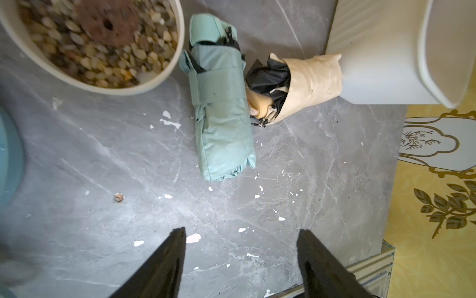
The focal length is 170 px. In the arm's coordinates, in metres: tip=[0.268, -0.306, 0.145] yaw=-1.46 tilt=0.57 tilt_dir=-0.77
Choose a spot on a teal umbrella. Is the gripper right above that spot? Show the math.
Teal umbrella: pixel (221, 110)
Where the gripper would land: (192, 173)
Offset right in the image ≈ 0.023 m
Offset up in the image ≈ 0.074 m
Image right, in the arm's axes = (cos(yaw), sin(yaw)) = (cos(-1.46), sin(-1.46)) = (0.111, -0.994)
Image up, in the arm's axes = (-sin(yaw), cos(yaw)) = (0.994, 0.111)
Move = offset right × image right + offset up × image up = 0.023 × (0.111, -0.994) + 0.074 × (0.994, 0.111) = (0.076, -0.015) m
New position = tip + move = (0.268, -0.306) + (0.076, -0.015) = (0.344, -0.321) m
Distance to move = √(0.076² + (-0.015)²) = 0.077 m
Lined up (within 0.02 m)? 0.077 ≥ 0.02, so no
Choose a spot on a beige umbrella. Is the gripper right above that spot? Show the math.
Beige umbrella: pixel (309, 82)
Where the gripper would land: (192, 173)
Offset right in the image ≈ 0.136 m
Offset up in the image ≈ 0.109 m
Image right, in the arm's axes = (cos(yaw), sin(yaw)) = (cos(-1.46), sin(-1.46)) = (0.111, -0.994)
Image up, in the arm's axes = (-sin(yaw), cos(yaw)) = (0.994, 0.111)
Move = offset right × image right + offset up × image up = 0.136 × (0.111, -0.994) + 0.109 × (0.994, 0.111) = (0.123, -0.123) m
New position = tip + move = (0.268, -0.306) + (0.123, -0.123) = (0.391, -0.429) m
Distance to move = √(0.123² + (-0.123)²) = 0.174 m
Lined up (within 0.02 m)? 0.174 ≥ 0.02, so no
